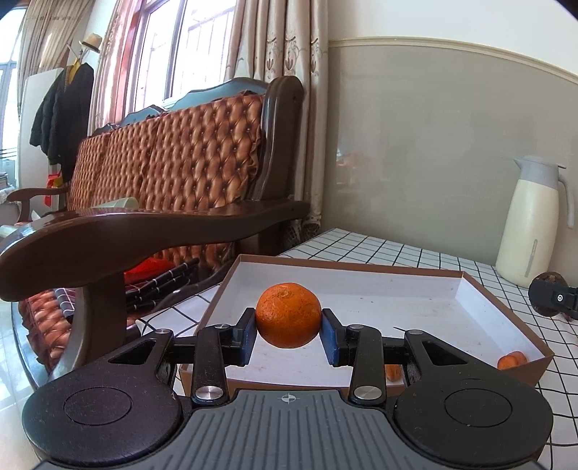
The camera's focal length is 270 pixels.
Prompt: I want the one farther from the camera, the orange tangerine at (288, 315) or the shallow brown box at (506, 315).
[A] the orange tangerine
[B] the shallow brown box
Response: [B] the shallow brown box

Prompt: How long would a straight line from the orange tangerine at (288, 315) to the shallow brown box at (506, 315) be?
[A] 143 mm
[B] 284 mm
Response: [B] 284 mm

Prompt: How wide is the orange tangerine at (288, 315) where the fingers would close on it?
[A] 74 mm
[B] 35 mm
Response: [B] 35 mm

